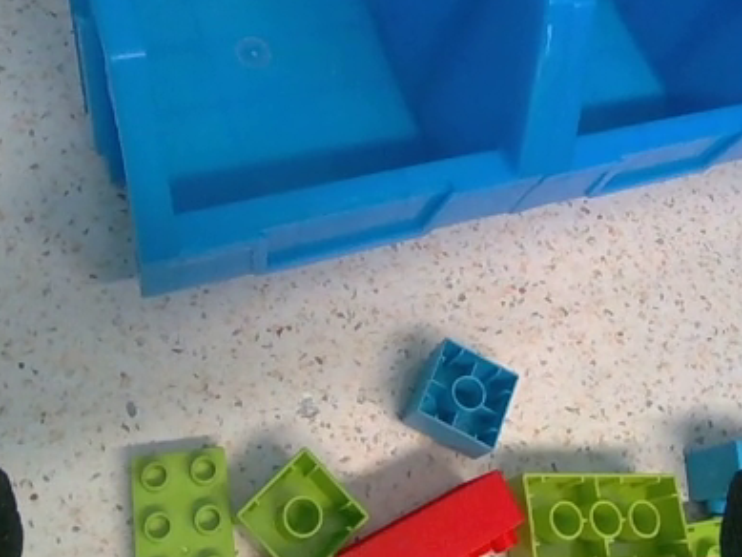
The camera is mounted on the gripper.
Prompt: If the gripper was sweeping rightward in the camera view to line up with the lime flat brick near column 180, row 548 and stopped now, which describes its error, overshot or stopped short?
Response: overshot

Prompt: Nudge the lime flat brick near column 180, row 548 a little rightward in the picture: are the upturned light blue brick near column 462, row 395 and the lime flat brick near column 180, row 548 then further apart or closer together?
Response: closer together

